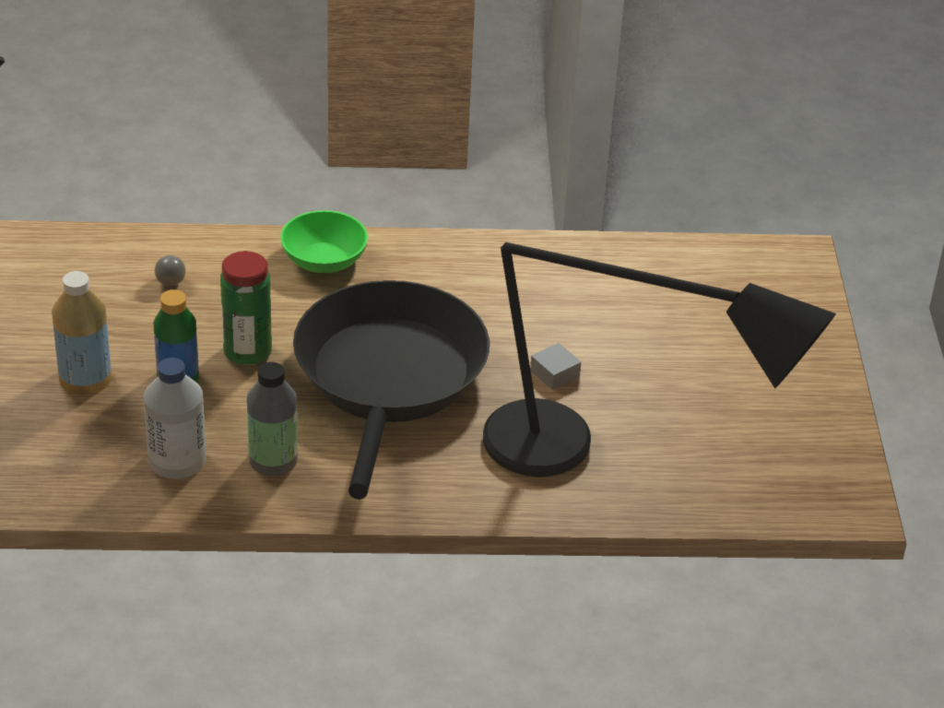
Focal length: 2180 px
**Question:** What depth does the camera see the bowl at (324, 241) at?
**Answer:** The camera is separated from the bowl at (324, 241) by 2.9 m.

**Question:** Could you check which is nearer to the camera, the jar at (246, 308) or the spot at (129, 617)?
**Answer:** Of the jar at (246, 308) and the spot at (129, 617), the one in front from the camera's view is the jar at (246, 308).

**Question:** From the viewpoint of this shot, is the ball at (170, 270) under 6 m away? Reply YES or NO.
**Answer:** YES

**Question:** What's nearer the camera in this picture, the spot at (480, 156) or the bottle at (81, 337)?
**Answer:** For the spot at (480, 156) versus the bottle at (81, 337), closer to the camera is the bottle at (81, 337).

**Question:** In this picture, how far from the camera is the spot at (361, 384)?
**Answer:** In this image, the depth of the spot at (361, 384) is roughly 2.7 m.

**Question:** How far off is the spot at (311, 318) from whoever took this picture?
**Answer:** The photo places the spot at (311, 318) at a depth of 2.7 m.

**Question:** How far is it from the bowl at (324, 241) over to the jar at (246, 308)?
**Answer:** The real-world distance between the bowl at (324, 241) and the jar at (246, 308) is approximately 0.3 m.

